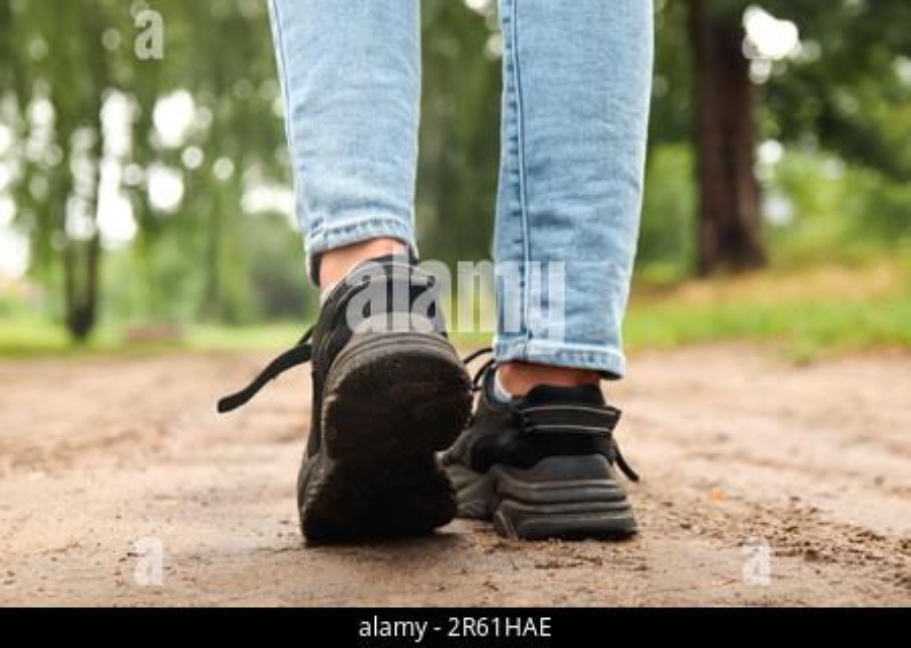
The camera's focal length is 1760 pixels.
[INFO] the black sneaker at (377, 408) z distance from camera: 4 feet.
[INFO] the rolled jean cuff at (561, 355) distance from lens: 4 feet.
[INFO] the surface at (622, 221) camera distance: 4 feet.
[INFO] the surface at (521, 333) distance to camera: 4 feet.
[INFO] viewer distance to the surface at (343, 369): 4 feet.
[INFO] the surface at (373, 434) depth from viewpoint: 4 feet.
